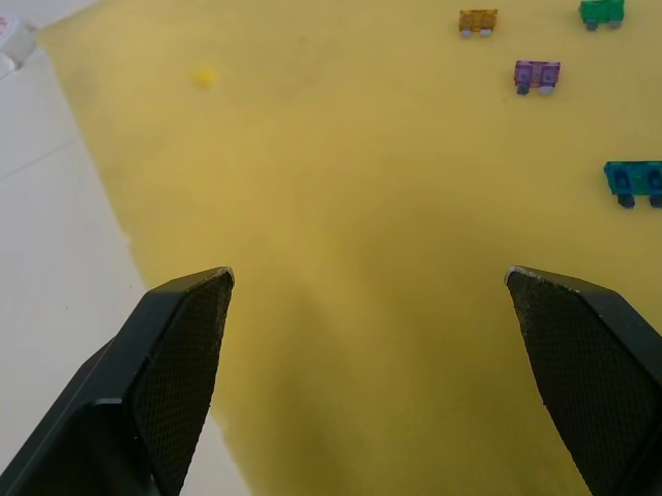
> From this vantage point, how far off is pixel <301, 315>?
around 4.9 in
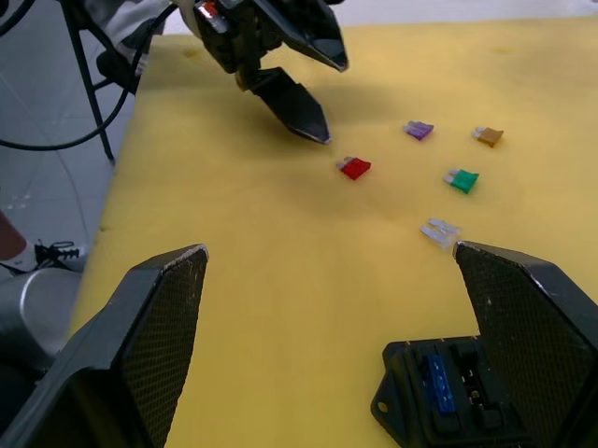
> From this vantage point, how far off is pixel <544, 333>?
around 2.6 in
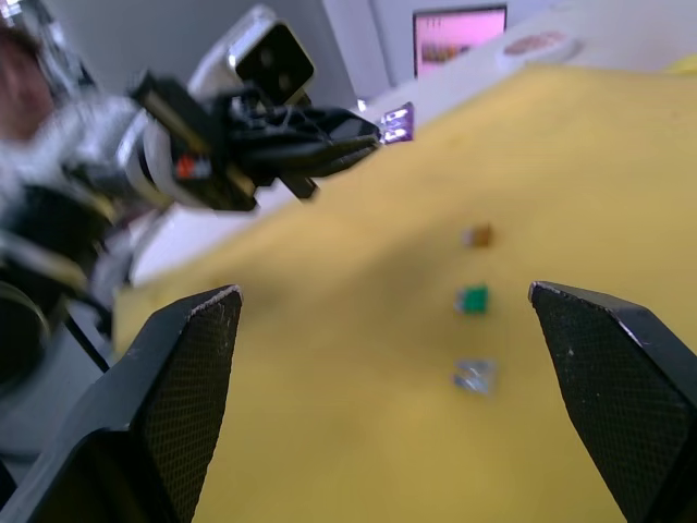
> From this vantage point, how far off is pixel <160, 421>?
around 2.4 in
